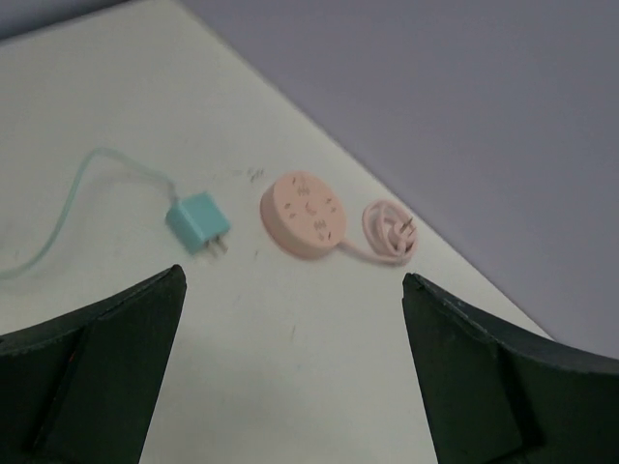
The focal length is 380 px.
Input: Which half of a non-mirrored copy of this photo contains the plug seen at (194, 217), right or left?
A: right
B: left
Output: B
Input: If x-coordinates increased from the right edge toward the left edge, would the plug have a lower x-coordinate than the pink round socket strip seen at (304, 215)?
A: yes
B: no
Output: B
